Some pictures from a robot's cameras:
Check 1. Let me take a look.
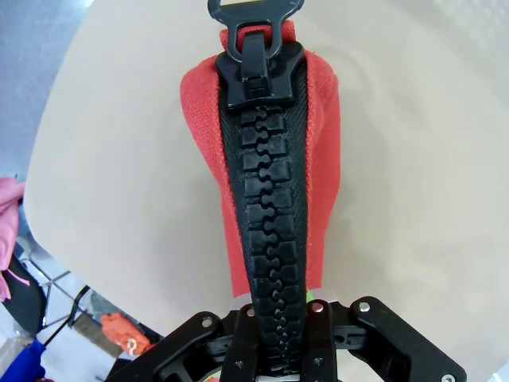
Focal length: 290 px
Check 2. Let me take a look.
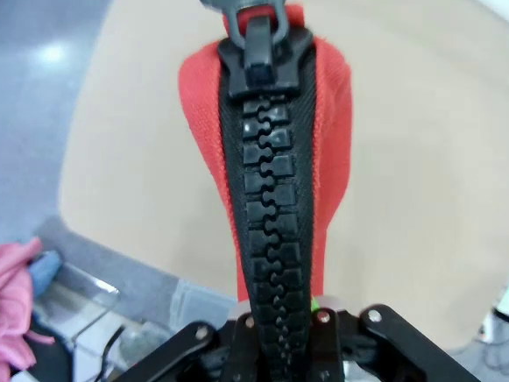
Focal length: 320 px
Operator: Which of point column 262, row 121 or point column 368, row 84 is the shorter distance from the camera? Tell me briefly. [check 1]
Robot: The closer one is point column 262, row 121.
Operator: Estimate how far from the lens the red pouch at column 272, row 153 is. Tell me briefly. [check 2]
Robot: Depth: 8.1 cm.
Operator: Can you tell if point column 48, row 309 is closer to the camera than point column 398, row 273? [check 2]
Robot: No
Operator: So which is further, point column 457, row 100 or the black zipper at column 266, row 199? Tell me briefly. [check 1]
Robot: The farther one is point column 457, row 100.
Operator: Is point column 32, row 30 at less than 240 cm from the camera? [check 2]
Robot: Yes
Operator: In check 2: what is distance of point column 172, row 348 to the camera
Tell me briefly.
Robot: Around 9.4 cm.
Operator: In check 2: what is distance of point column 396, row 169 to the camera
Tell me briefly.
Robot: Somewhere near 31.2 cm.
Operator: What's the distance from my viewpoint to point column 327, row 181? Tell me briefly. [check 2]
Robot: The camera is 11.6 cm from point column 327, row 181.
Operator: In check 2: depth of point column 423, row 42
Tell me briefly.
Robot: Estimated at 28.0 cm.
